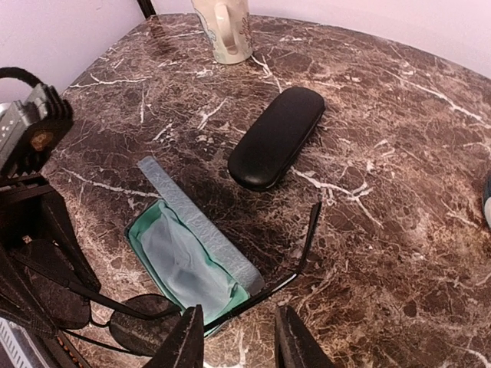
Tell me if the black oblong case is wider than 100mm. Answer: no
What distance separates the mug located at (x=224, y=18) from the camera? Answer: 320mm
What is the depth value of the black oblong case? Answer: 287mm
